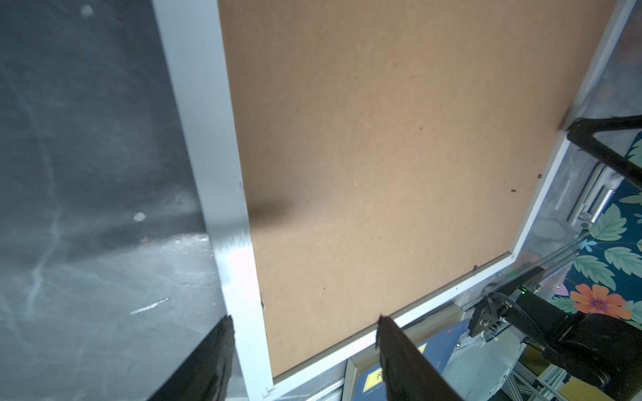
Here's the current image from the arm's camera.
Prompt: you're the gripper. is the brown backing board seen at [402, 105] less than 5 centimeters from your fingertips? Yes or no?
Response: no

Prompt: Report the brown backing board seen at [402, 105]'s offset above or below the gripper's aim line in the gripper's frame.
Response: 7.8 centimeters up

